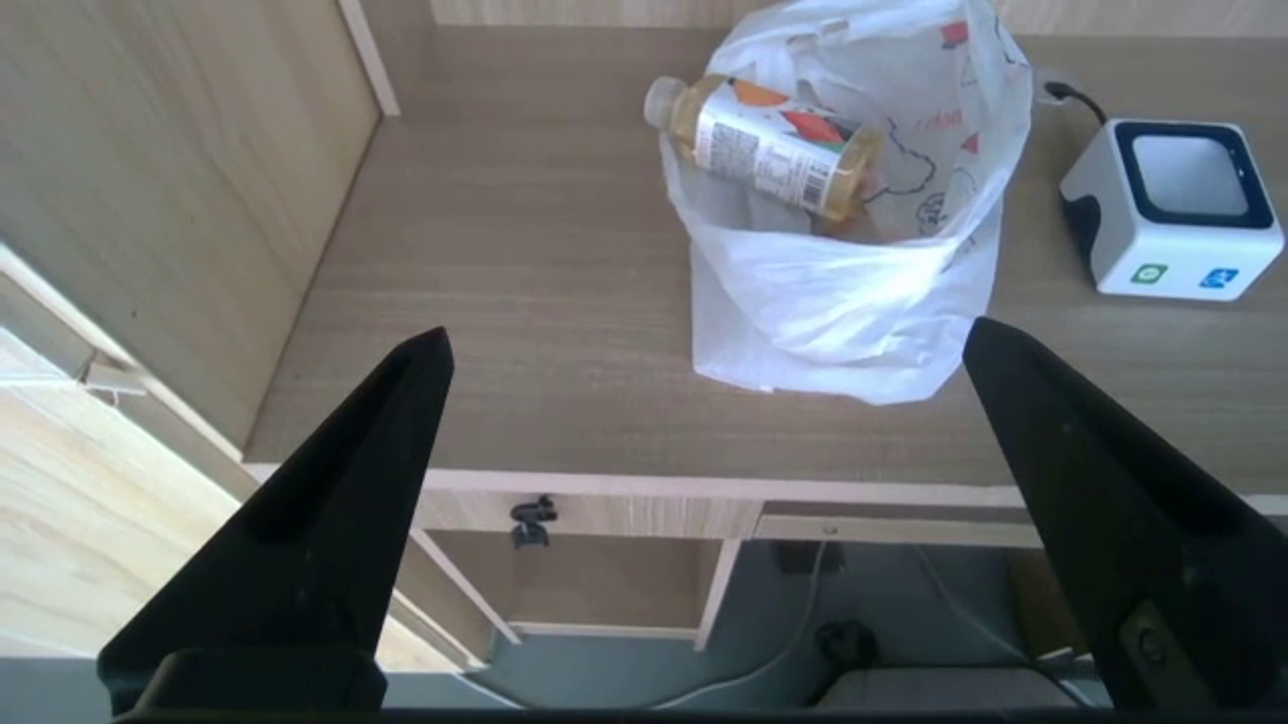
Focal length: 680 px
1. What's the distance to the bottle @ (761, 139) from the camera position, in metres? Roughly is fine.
0.46 m.
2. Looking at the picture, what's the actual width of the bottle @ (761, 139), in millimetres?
65 mm.
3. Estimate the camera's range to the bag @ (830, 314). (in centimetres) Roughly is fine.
33 cm.
